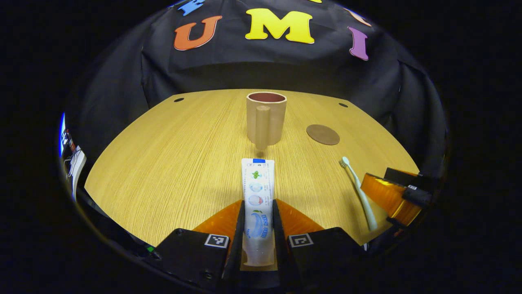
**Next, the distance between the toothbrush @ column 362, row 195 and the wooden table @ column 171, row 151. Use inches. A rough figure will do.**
14 inches

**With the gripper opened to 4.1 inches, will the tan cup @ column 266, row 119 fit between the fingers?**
yes

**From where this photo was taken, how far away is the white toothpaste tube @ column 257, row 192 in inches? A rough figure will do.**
5 inches

